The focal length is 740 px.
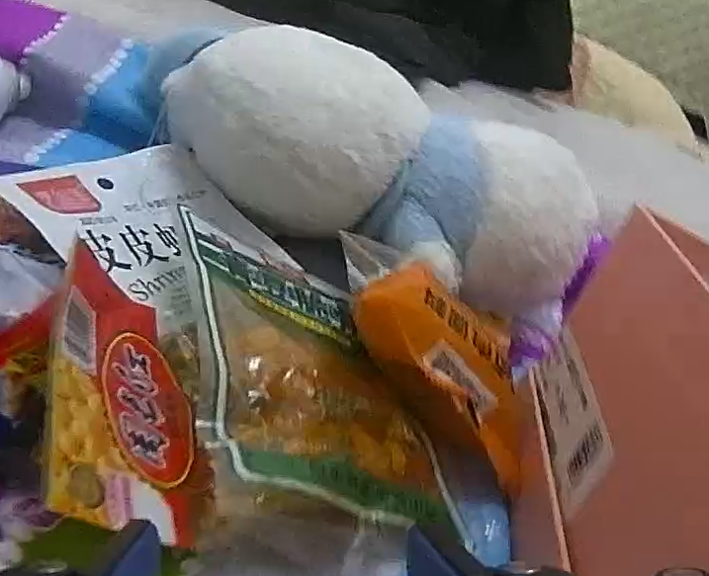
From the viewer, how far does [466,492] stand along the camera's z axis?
265 mm

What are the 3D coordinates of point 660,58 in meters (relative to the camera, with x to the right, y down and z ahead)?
(0.819, -0.622, 1.785)

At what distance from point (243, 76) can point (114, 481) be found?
22.2 cm

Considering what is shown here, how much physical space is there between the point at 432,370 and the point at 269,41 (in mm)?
198

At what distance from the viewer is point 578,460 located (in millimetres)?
238

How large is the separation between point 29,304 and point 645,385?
0.640 feet

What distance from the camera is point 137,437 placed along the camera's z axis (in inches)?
7.85

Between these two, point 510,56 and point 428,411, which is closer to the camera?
point 428,411

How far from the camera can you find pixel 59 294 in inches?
8.21

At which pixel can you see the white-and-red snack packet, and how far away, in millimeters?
[124, 223], 302 millimeters

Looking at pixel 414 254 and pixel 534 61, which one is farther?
pixel 534 61

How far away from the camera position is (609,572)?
0.189m

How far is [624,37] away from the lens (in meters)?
1.760

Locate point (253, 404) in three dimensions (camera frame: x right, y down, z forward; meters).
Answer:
(-0.030, 0.035, 0.220)

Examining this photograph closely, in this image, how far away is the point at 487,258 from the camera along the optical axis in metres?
0.350

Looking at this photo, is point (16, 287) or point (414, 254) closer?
point (16, 287)

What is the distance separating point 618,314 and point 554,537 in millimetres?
84

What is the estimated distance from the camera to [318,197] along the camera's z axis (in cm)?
34.5
